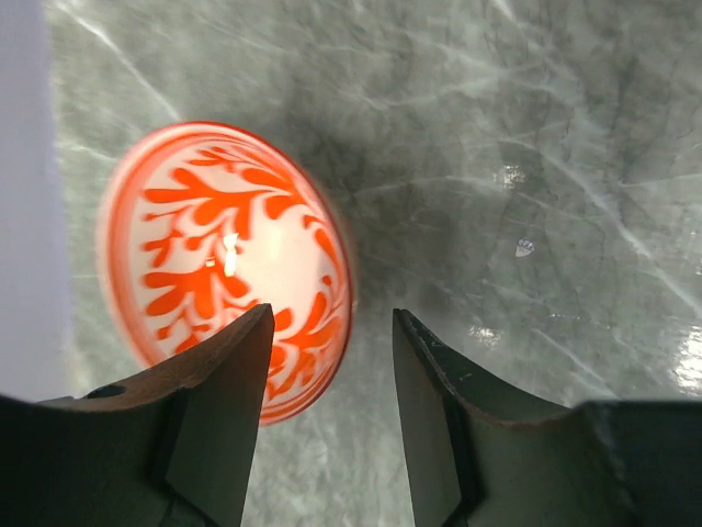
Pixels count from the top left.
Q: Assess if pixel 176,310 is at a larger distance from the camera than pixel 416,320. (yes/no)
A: yes
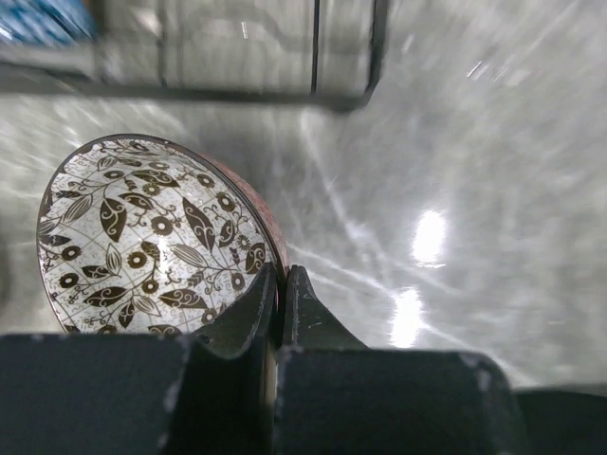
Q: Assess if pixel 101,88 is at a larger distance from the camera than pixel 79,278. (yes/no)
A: yes
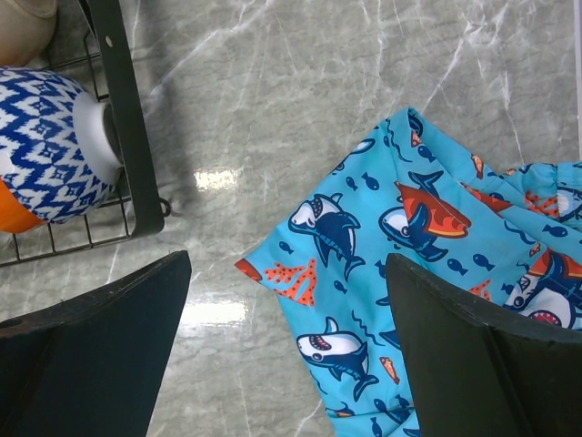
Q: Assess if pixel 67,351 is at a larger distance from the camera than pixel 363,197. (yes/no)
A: no
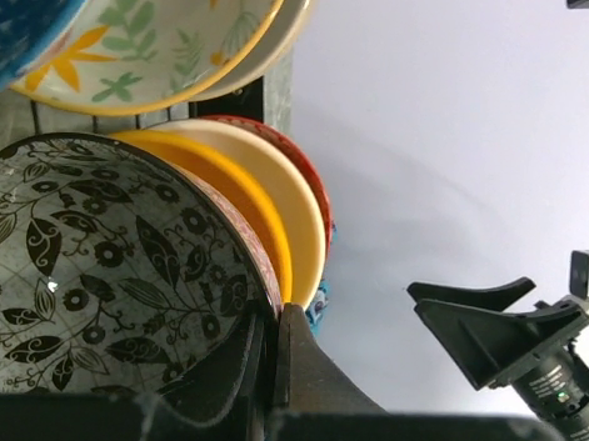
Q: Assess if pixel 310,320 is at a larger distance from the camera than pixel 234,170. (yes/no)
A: yes
